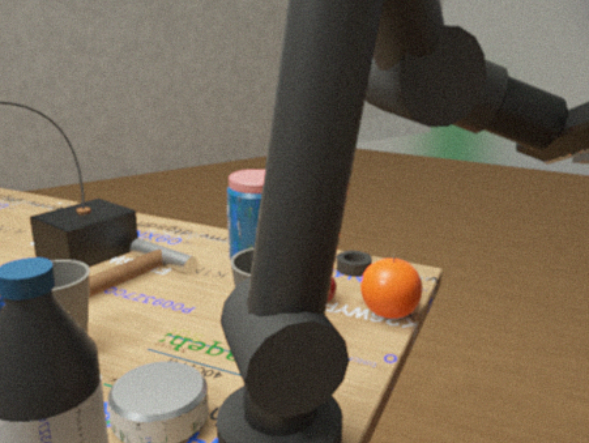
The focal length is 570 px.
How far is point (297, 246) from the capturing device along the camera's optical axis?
0.397 meters

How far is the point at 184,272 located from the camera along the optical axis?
0.792m

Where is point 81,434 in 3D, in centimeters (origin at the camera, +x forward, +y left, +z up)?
(35.4, 13.1, -13.1)

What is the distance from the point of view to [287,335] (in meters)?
0.400

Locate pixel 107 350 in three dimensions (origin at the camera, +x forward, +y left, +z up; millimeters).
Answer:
(621, 201, -139)

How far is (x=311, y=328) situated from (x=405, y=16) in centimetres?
23.4

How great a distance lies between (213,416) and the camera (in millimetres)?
522

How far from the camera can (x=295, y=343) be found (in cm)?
40.5

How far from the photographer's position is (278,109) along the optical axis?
0.384m

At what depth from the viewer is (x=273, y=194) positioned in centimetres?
39.5

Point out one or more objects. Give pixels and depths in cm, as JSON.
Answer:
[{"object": "bottle", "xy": [46, 414], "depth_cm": 33.5}, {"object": "can", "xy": [158, 404], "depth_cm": 48.3}]

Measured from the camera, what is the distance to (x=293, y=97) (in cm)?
37.2
